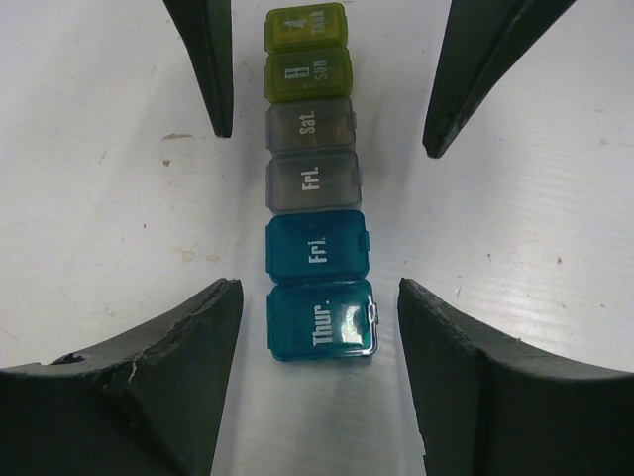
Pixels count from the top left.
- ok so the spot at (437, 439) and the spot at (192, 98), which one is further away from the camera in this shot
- The spot at (192, 98)
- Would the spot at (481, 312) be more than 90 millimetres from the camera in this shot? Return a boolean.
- True
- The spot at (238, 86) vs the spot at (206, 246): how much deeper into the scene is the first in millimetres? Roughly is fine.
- About 31 millimetres
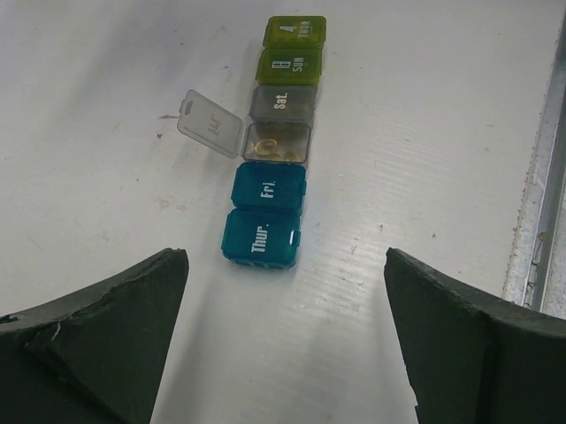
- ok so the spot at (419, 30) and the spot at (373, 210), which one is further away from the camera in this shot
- The spot at (419, 30)
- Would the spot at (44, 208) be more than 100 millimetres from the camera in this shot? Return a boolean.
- True
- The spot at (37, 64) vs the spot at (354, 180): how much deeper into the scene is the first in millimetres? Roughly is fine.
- About 74 millimetres
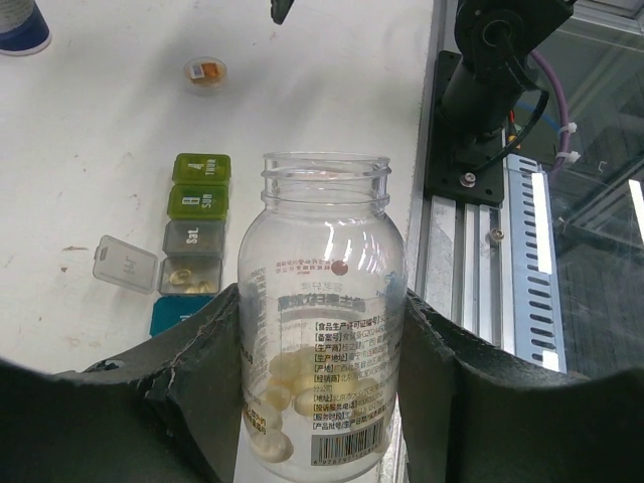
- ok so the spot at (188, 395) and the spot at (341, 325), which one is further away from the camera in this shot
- The spot at (341, 325)
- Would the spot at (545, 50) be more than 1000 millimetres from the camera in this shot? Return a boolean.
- False
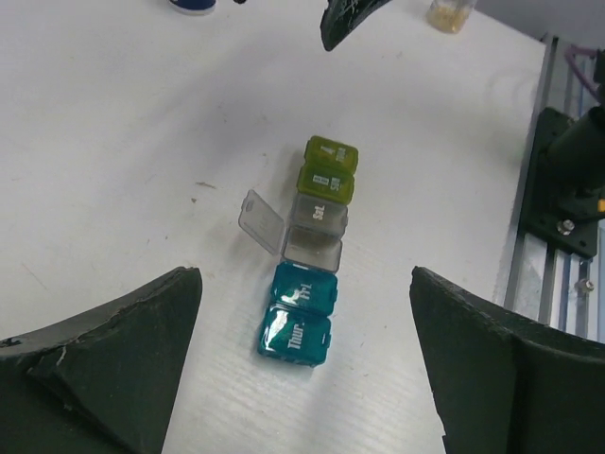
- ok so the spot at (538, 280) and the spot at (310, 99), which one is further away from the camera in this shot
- The spot at (310, 99)
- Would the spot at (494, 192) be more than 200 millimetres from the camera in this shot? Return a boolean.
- True
